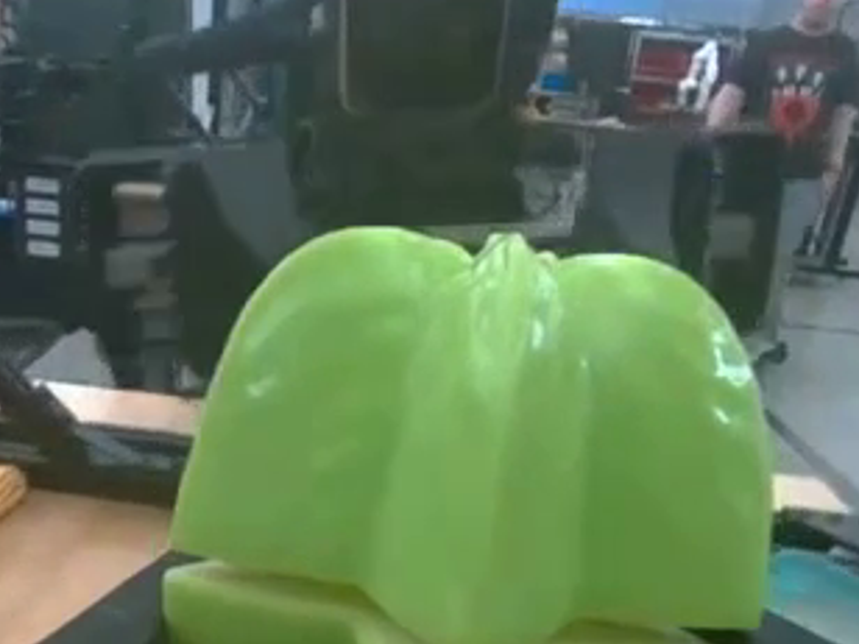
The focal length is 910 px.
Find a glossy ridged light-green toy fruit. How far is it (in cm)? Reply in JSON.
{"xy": [475, 500], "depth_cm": 7.4}
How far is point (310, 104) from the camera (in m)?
0.242
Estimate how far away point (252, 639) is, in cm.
8.1
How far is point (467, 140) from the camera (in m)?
0.246
